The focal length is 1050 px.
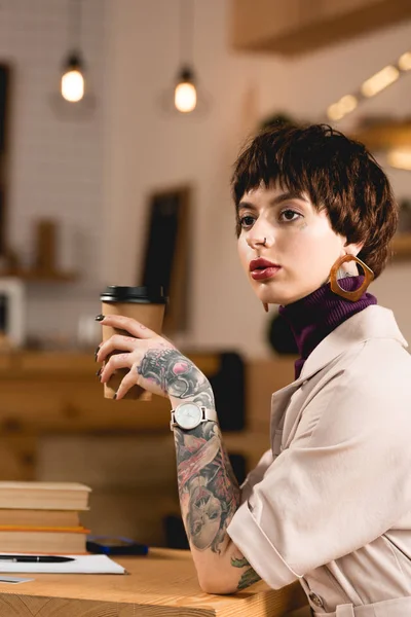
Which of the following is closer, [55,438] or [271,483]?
[271,483]

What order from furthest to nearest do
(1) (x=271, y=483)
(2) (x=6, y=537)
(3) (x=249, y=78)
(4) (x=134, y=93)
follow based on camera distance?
(4) (x=134, y=93) → (3) (x=249, y=78) → (2) (x=6, y=537) → (1) (x=271, y=483)

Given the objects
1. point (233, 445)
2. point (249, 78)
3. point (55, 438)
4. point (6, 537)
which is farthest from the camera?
point (249, 78)

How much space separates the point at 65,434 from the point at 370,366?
340cm

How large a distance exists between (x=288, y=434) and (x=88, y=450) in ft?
7.87

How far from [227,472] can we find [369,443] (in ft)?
0.78

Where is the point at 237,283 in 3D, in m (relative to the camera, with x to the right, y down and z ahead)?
(0.18, -0.14, 5.98)

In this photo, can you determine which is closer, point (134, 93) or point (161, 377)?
point (161, 377)

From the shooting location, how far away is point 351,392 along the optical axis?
1.36m

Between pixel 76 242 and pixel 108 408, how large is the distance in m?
3.16

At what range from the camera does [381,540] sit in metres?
1.38

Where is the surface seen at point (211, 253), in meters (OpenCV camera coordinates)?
(0.03, -0.33, 6.29)

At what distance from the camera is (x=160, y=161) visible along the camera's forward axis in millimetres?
6945

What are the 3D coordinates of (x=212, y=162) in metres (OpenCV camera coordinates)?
(0.04, -0.87, 6.32)

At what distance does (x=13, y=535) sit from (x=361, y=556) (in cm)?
57

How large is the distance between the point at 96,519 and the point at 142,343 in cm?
226

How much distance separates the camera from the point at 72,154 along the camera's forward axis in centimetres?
763

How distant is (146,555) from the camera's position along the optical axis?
184 cm

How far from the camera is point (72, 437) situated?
3.82 meters

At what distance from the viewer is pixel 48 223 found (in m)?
7.36

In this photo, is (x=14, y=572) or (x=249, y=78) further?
(x=249, y=78)

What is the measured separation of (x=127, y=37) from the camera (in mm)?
7535

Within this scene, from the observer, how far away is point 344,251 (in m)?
1.51
